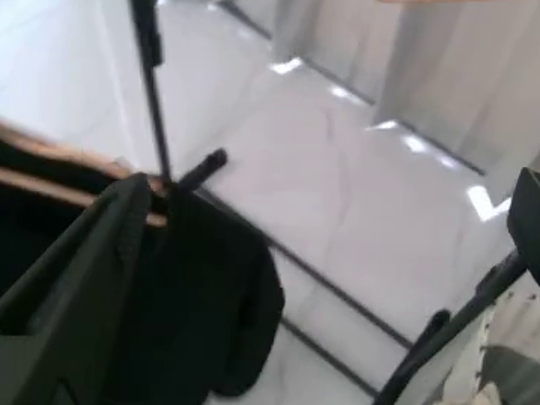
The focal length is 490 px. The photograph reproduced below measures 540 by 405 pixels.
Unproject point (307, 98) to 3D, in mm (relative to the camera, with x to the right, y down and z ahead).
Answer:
(120, -329, 1540)

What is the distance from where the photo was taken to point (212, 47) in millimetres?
1638

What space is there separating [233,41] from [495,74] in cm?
85.5

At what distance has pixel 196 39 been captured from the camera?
164.9 centimetres

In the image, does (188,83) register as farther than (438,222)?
Yes

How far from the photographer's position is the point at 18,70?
1.515 metres

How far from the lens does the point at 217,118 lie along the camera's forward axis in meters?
1.471

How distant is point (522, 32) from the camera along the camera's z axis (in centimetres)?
111.9

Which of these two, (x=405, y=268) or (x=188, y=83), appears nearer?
(x=405, y=268)

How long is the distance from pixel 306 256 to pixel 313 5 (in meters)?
0.764

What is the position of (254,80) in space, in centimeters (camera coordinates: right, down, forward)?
(-4.7, -39.2, 157.2)

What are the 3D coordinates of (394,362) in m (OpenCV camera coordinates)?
(0.286, 0.365, 1.105)

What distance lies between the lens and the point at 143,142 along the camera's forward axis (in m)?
1.397

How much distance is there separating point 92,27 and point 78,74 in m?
0.217

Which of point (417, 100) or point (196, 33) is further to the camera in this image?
point (196, 33)

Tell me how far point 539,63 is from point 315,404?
0.946 metres

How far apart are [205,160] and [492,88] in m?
0.792

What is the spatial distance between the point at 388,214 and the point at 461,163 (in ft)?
0.986

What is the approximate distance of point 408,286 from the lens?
121.1 cm

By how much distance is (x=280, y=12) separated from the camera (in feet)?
4.821

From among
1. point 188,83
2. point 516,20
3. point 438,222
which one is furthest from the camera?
point 188,83

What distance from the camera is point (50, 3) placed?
66.35 inches

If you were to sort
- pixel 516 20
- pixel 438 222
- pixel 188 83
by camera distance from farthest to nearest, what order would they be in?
pixel 188 83 → pixel 438 222 → pixel 516 20
